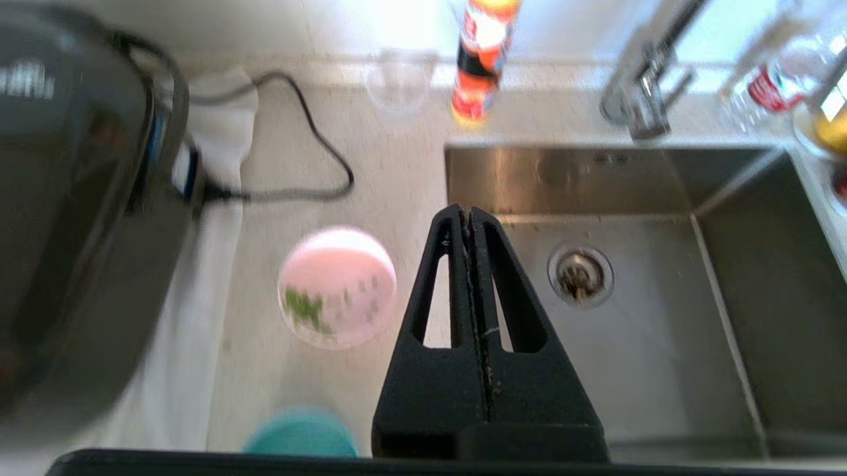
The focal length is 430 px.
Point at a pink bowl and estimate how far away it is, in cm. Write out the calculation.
Position in the image: (338, 287)
Edge pixels: (278, 295), (396, 281)
Size in pixels = √((396 − 278)² + (295 − 281)²) = 119 px
Real size ≈ 12.3 cm
Distance from the camera = focal length × real size / size in pixels = 430 × 12.3 / 119 = 44.4 cm
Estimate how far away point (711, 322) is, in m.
0.707
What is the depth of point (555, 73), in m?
0.578
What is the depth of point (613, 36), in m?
0.532
